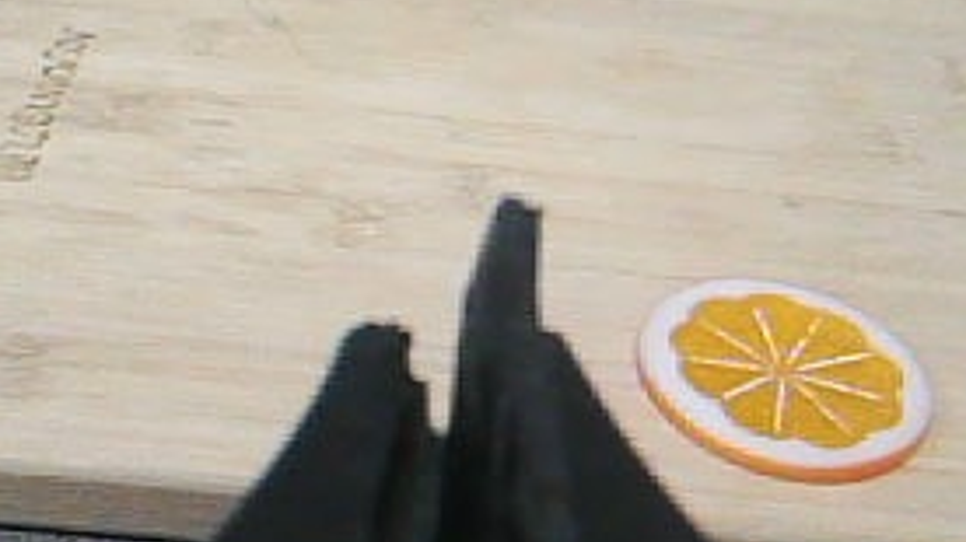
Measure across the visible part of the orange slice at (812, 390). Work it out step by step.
Real size ≈ 5.8 cm
Endpoints: (641, 333), (926, 428)
Size in pixels = √((926 - 641)² + (428 - 333)²) = 300 px
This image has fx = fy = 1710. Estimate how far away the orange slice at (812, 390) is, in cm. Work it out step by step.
Distance = focal length · real size / size in pixels = 1710 · 5.8 / 300 = 33.1 cm
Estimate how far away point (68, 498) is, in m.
0.31
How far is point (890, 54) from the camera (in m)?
0.47
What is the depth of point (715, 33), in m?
0.47
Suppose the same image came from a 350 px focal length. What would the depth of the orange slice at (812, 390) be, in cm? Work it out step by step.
Distance = focal length · real size / size in pixels = 350 · 5.8 / 300 = 6.8 cm
